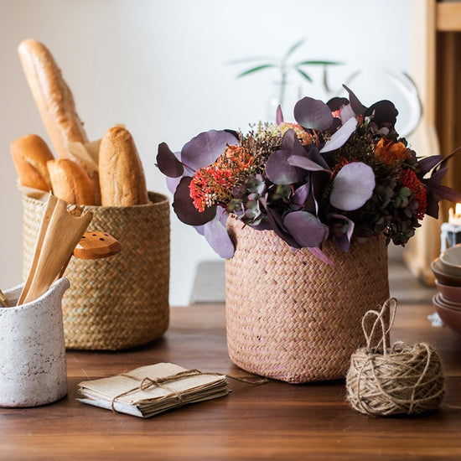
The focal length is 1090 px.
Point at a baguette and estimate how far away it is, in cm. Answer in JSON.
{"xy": [54, 105], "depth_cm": 165.8}
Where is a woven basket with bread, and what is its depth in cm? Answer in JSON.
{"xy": [114, 205], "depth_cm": 156.7}
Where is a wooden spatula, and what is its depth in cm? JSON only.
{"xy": [54, 246], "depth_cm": 136.7}
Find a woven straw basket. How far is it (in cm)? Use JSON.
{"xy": [299, 305], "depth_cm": 140.4}
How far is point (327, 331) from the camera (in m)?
1.409
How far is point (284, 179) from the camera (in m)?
1.322
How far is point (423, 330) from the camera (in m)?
1.674
